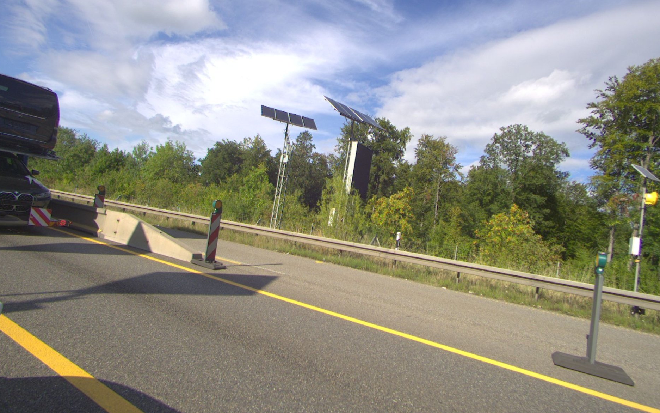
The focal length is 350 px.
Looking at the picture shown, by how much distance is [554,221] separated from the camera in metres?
64.2

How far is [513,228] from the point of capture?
64.8ft

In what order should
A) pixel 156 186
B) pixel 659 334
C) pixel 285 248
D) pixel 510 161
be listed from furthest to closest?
pixel 510 161 → pixel 156 186 → pixel 285 248 → pixel 659 334

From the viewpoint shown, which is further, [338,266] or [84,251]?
[338,266]

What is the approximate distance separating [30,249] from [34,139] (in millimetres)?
3441

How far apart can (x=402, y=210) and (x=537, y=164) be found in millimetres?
45252

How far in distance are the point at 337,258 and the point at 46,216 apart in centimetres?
812

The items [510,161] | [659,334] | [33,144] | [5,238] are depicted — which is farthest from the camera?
[510,161]

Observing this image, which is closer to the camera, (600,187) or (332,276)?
(332,276)

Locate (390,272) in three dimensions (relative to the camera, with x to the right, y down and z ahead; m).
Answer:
(1.84, 1.95, 10.58)

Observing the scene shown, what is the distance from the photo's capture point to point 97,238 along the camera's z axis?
9921 millimetres

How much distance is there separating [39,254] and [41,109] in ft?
14.2

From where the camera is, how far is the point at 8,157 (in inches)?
379

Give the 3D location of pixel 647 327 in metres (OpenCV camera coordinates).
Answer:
(6.99, 2.56, 7.60)

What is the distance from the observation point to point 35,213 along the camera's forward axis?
8.28m

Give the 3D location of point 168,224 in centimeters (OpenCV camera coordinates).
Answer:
(-769, 82, 1648)

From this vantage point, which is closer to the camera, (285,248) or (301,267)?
(301,267)

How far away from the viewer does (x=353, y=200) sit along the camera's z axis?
13.1 metres

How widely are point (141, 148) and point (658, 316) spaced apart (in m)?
63.7

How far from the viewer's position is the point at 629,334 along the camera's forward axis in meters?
6.87

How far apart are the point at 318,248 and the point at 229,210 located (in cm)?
1549

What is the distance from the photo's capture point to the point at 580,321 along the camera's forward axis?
24.2ft

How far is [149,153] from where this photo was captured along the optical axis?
187ft
